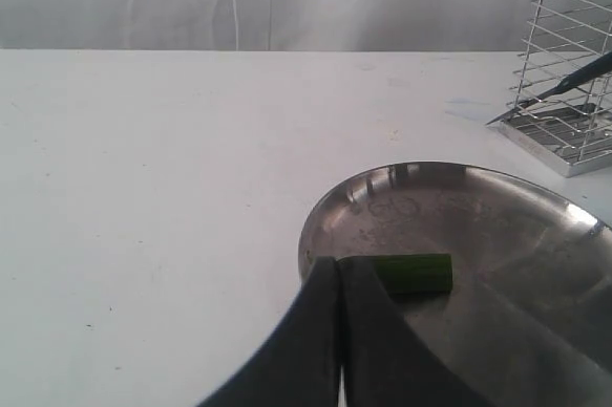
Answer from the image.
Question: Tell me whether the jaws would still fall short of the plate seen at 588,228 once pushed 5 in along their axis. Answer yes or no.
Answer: Yes

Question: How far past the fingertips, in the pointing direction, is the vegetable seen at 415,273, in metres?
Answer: 0.190 m

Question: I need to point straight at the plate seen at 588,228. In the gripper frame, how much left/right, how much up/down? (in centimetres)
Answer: Right 20.4 cm, down 13.0 cm

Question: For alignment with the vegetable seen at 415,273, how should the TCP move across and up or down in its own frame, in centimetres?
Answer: Right 5.1 cm, down 11.8 cm

